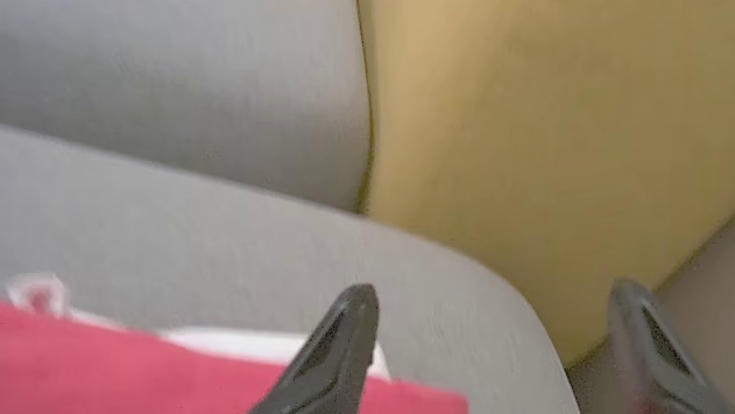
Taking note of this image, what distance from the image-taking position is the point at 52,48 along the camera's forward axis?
1.490 ft

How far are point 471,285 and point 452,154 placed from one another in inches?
4.30

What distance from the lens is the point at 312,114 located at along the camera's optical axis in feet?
1.720

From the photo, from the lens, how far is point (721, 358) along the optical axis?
0.469m

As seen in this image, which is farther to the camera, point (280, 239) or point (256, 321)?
point (280, 239)

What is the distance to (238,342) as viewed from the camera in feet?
0.901

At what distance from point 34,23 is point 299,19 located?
0.232 metres

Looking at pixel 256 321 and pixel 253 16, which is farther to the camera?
pixel 253 16

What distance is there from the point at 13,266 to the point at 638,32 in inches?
14.34

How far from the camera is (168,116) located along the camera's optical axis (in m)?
0.473

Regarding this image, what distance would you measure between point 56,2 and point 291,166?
0.654 feet

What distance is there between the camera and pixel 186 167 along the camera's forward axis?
0.484 metres

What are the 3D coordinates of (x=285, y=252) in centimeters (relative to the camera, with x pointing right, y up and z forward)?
(-4.6, -2.7, 34.7)

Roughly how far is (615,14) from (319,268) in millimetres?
246

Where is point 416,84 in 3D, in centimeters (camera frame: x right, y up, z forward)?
(4.2, 10.4, 49.8)

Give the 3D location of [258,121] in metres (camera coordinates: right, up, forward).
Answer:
(-0.086, 0.068, 0.499)

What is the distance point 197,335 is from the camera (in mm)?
274

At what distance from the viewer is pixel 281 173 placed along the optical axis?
1.676 feet

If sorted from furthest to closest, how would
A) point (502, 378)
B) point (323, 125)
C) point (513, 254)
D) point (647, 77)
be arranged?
point (323, 125) > point (513, 254) > point (647, 77) > point (502, 378)

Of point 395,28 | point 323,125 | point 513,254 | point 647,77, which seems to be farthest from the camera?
point 395,28

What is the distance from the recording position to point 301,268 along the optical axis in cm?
34.0

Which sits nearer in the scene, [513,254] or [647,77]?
[647,77]

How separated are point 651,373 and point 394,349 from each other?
244 millimetres
